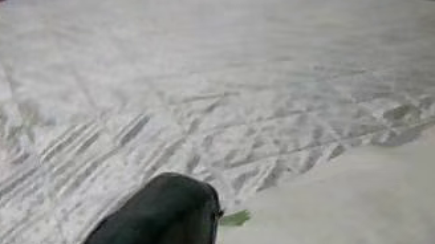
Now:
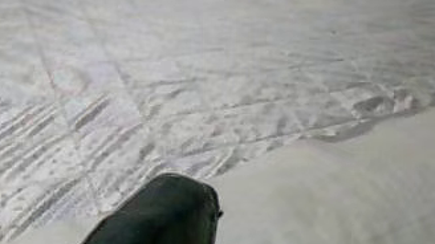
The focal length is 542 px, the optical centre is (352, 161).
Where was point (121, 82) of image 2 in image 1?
[157, 99]
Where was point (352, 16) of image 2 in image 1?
[367, 29]
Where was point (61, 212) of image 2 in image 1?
hidden
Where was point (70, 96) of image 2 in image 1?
[110, 113]
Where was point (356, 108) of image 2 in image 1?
[385, 117]
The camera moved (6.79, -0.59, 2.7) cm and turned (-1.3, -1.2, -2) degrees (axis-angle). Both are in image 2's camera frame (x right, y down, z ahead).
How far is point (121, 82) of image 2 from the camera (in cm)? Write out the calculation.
In image 1: (157, 99)
Lens distortion: small
Without the rotation = (157, 99) rotated by (1.3, 1.2, 2) degrees = (172, 80)
Disparity in x = 172 − 121 = 51 px
Pixels from centre = 172 − 352 = -180 px
Depth = (focal length × move right − pixels from centre × move ahead) ÷ disparity = (542 × 6.79 − (-180) × 2.7) ÷ 51 = (3680.18 − (-486)) ÷ 51 = 4166.18 ÷ 51 = 81.7 cm
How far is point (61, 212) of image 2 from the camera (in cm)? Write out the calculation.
In image 1: hidden, so can't triangulate
Depth ≈ 58.1 cm
